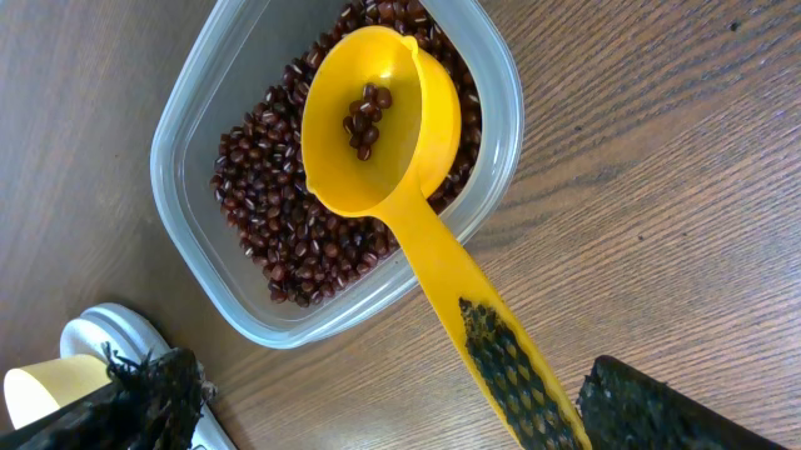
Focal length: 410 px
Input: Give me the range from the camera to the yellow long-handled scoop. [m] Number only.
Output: 0.124
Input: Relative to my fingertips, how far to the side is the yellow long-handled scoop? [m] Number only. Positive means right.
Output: 0.007
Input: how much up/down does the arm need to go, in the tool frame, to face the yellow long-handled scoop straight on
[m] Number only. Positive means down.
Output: -0.038
